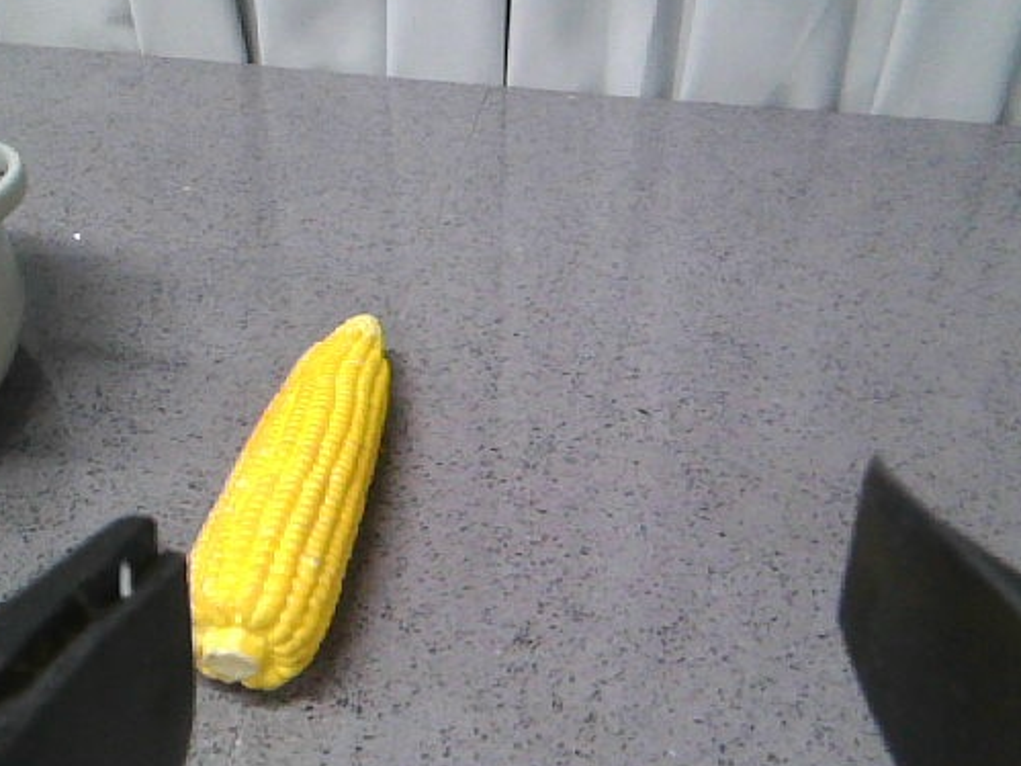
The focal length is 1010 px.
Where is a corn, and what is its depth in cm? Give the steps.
Pixel: (267, 562)
Opposite edges: (228, 479), (360, 516)
Apparent span = sqrt((360 - 228)^2 + (516 - 479)^2) = 137 px
Physical span ≈ 4.7 cm
Distance = focal length * physical span / apparent span = 1010 * 4.7 / 137 = 34.6 cm
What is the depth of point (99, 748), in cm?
9.4
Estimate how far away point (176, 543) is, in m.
0.38
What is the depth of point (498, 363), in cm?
48.1
